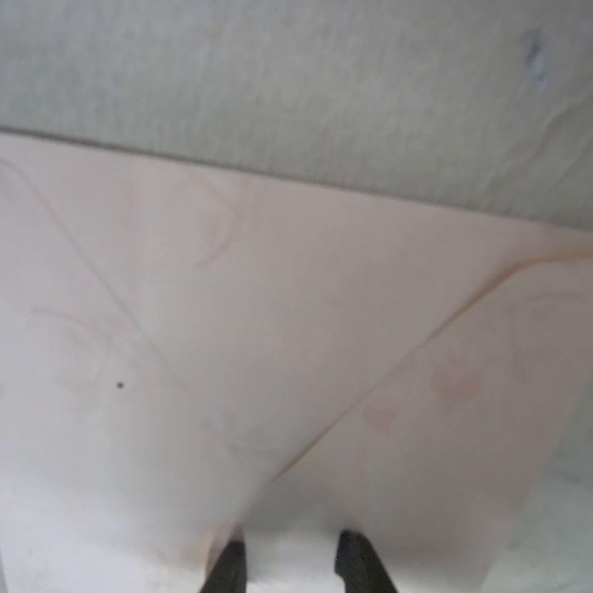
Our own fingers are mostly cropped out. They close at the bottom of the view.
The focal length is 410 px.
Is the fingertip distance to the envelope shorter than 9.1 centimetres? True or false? True.
